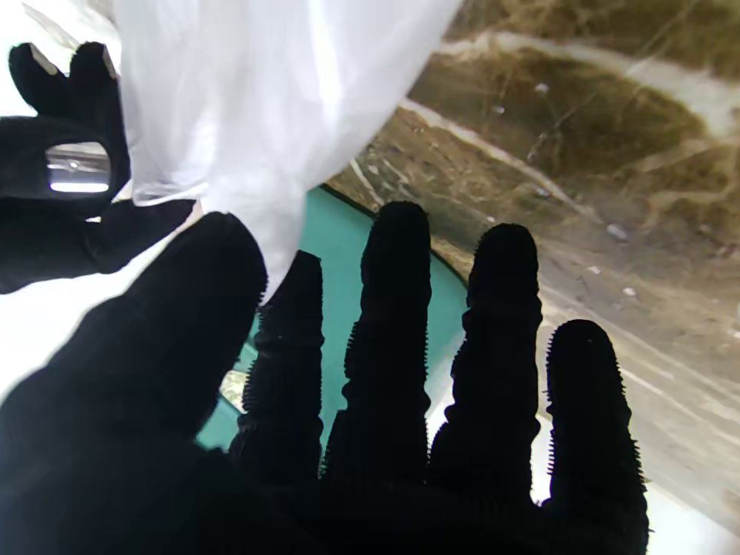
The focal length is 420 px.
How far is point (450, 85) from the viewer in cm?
11.1

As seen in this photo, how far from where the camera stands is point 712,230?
0.097m

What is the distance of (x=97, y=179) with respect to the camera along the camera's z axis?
12.8 cm

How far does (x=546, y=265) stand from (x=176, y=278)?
13.6cm

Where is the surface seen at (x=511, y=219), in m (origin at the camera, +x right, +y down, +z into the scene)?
(0.049, -0.020, 0.149)

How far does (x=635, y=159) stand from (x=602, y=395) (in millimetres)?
62

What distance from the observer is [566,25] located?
0.258 feet

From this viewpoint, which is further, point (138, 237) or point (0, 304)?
point (0, 304)

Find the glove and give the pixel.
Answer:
(266,101)

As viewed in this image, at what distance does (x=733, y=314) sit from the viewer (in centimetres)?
11.7

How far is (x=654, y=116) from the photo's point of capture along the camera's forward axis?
0.272ft

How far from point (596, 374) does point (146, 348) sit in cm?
11.4

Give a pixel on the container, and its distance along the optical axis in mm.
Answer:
[344,254], 228 mm

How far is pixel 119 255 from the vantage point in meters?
0.155

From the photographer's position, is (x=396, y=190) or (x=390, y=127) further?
(x=396, y=190)

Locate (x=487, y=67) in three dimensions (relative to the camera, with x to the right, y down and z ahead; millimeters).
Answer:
(27, -48, 98)

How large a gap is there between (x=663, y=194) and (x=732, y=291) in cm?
3.6

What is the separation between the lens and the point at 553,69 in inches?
3.46

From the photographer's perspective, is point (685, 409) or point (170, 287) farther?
point (685, 409)
